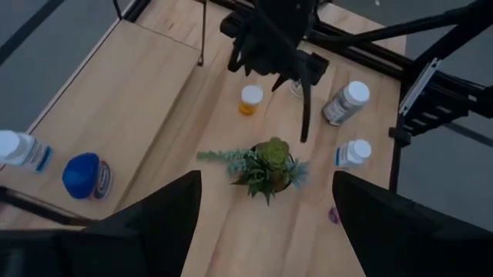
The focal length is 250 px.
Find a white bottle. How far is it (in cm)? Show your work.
Pixel: (25, 153)
Edges: (20, 165), (27, 134)
Span in the image = √((27 − 20)² + (165 − 134)²) = 32 px
True span ≈ 4.7 cm
Distance = focal length × true span ÷ span in the image = 250 × 4.7 ÷ 32 = 36.7 cm
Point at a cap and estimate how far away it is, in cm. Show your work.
Pixel: (252, 92)
Edges: (241, 95), (263, 95)
Span in the image = 263 − 241 = 22 px
True span ≈ 4.6 cm
Distance = focal length × true span ÷ span in the image = 250 × 4.6 ÷ 22 = 52.3 cm
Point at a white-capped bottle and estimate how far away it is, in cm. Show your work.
Pixel: (350, 99)
Edges: (325, 118), (366, 86)
Span in the image = √((366 − 325)² + (118 − 86)²) = 52 px
True span ≈ 11.8 cm
Distance = focal length × true span ÷ span in the image = 250 × 11.8 ÷ 52 = 56.7 cm
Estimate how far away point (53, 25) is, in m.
1.474
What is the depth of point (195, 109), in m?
0.565
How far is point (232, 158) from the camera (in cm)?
53.3
